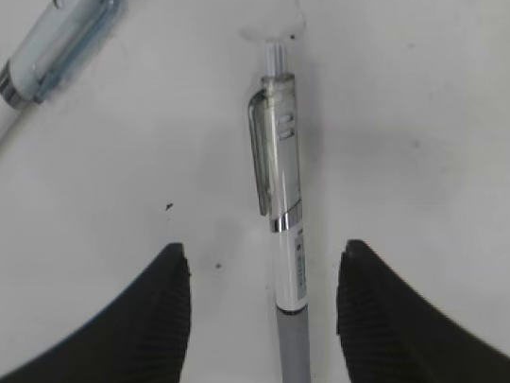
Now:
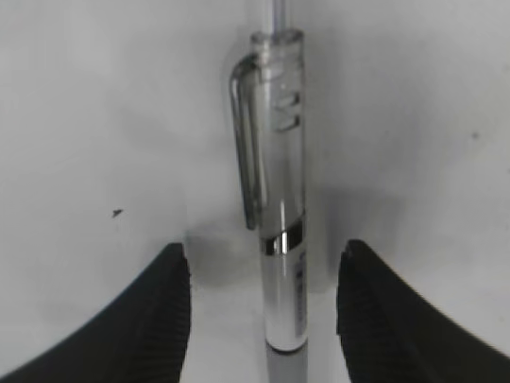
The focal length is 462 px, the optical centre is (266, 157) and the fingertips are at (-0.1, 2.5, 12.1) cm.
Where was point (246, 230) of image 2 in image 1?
[260, 217]
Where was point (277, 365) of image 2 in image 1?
[283, 324]
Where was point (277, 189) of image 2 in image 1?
[280, 181]
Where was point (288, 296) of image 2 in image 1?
[290, 264]
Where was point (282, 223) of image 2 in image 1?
[285, 206]
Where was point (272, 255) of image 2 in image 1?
[278, 232]
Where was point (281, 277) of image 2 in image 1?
[285, 249]
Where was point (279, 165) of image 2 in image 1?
[281, 163]
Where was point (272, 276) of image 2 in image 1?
[278, 249]
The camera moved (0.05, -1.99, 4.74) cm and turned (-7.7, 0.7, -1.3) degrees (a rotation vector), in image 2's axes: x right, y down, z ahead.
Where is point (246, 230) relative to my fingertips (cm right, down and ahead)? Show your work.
In image 1: (260, 217)
Lens distortion: small
Without the rotation = (260, 217) rotated by (7.7, -0.7, 1.3) degrees = (254, 154)
Parallax in y = 154 - 230 = -76 px
Pixels from centre = 154 - 157 = -3 px
Depth = (focal length * move down - pixels from centre * move ahead) / parallax = (462 * (-1.99) - (-3) * 4.74) / (-76) = (-919.38 - (-14.22)) / (-76) = -905.16 / (-76) = 11.9 cm
Right of the camera = (x - centre x) * depth / focal length = (246 - 266) * 11.9 / 462 = -0.5 cm
Down from the camera = (y - centre y) * depth / focal length = (230 - 157) * 11.9 / 462 = 1.9 cm
Offset = (right, down, depth) - fingertips = (-0.5, 1.9, 11.9) - (-0.1, 2.5, 12.1) = (-0.4, -0.6, -0.2) cm
Between the fingers? yes
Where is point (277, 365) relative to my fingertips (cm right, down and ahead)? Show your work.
In image 1: (283, 324)
Lens distortion: small
Without the rotation = (283, 324) rotated by (7.7, -0.7, 1.3) degrees = (274, 257)
Parallax in y = 257 - 365 = -108 px
Pixels from centre = 257 - 157 = 100 px
Depth = (focal length * move down - pixels from centre * move ahead) / parallax = (462 * (-1.99) - 100 * 4.74) / (-108) = (-919.38 - 474) / (-108) = -1393.38 / (-108) = 12.9 cm
Right of the camera = (x - centre x) * depth / focal length = (277 - 266) * 12.9 / 462 = 0.3 cm
Down from the camera = (y - centre y) * depth / focal length = (365 - 157) * 12.9 / 462 = 5.8 cm
Offset = (right, down, depth) - fingertips = (0.3, 5.8, 12.9) - (-0.1, 2.5, 12.1) = (0.4, 3.3, 0.8) cm
Between the fingers? no
